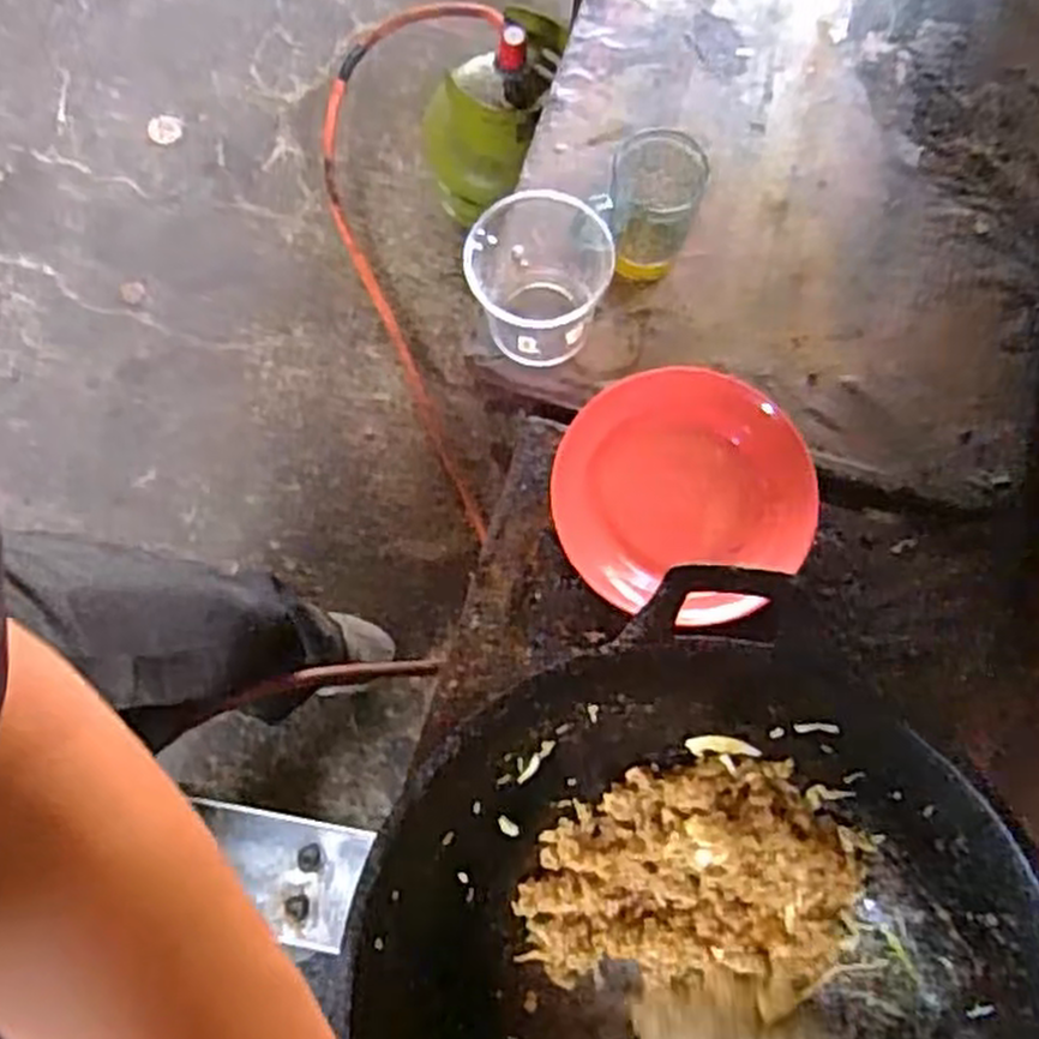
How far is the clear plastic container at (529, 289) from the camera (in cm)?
78.1
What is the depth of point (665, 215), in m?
0.77
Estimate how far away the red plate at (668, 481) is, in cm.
77.6
